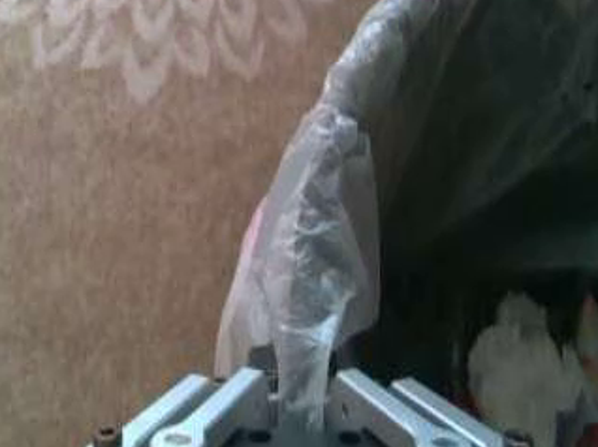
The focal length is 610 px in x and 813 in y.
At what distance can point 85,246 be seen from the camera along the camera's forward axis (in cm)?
49.7

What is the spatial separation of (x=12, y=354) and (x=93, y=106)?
175 millimetres

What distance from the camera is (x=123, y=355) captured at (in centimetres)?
47.2

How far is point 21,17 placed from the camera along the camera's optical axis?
0.561 m

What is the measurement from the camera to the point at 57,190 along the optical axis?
1.672ft

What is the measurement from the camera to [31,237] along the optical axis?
49.5 cm

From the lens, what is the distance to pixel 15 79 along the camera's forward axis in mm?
540

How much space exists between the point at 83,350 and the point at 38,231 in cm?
8.8

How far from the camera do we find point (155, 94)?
0.544 meters

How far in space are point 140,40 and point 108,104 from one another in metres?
0.059

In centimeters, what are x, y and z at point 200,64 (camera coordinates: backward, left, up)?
(-55.7, 9.2, 11.2)

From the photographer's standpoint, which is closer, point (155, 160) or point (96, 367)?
point (96, 367)

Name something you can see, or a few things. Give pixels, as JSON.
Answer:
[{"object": "trash bin", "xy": [553, 77]}]

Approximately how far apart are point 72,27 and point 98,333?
229 mm

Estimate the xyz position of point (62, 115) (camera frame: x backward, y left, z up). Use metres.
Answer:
(-0.532, 0.212, 0.073)

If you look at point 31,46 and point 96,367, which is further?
point 31,46

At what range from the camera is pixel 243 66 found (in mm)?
560
